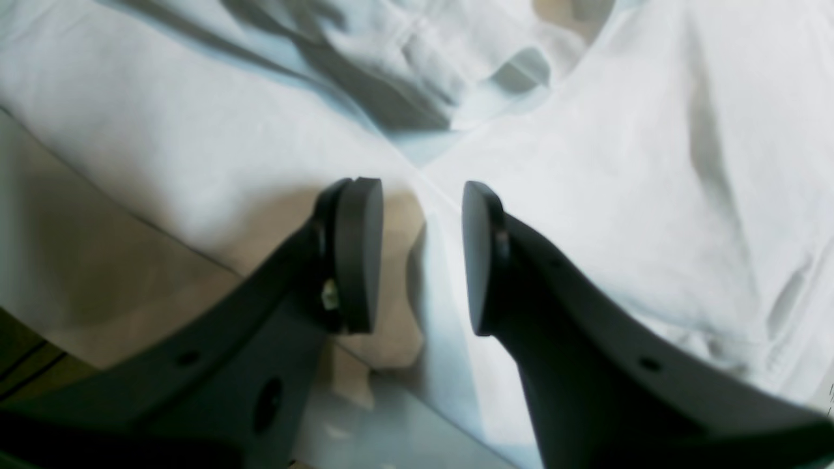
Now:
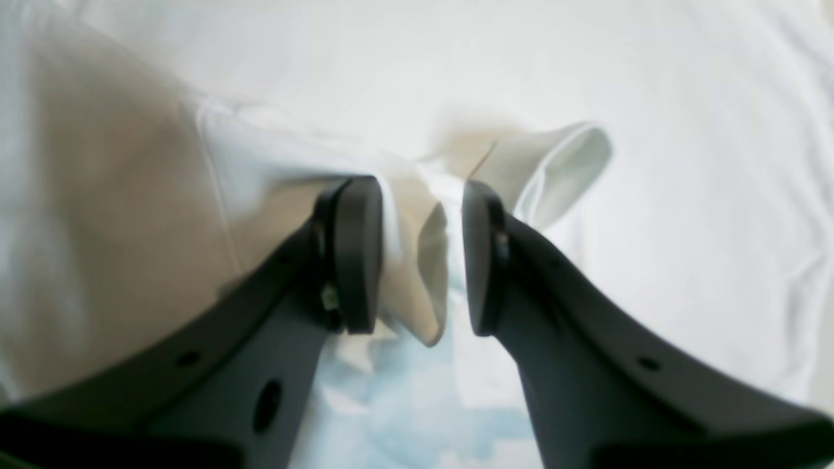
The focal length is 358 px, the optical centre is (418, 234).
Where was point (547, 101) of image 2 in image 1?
out of view
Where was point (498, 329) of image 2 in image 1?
on the gripper
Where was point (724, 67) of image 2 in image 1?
out of view
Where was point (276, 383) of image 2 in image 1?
on the gripper
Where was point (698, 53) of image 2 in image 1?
out of view
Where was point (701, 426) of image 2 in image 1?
on the gripper
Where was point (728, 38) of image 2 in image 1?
out of view
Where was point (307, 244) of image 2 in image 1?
on the gripper
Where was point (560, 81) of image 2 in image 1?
out of view
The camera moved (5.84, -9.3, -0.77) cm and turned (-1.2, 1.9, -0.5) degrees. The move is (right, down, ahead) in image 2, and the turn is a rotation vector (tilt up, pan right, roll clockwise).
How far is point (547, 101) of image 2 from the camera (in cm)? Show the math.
Match in image 1: out of view, so can't triangulate
Depth by eye ≈ 17.8 cm
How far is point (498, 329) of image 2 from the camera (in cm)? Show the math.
Match in image 1: it moves with the camera, so can't triangulate
Depth by eye ≈ 9.5 cm
